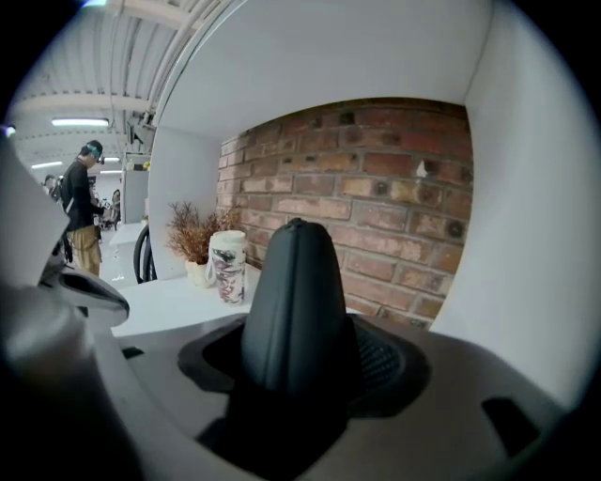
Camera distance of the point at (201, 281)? 14.7 in
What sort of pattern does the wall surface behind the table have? It has a brick pattern in mixed reddish and brownish tones with lighter mortar lines.
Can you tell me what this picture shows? A wide-angle view over a dark, tapered piece in the foreground shows a white table with a decorated container and a dried plant by a brick-look wall, with a person standing in the room at left.
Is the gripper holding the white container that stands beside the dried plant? No, it isn't
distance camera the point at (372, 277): 12.1 in
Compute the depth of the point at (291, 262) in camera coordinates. 4.2 in
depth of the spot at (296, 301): 3.6 in
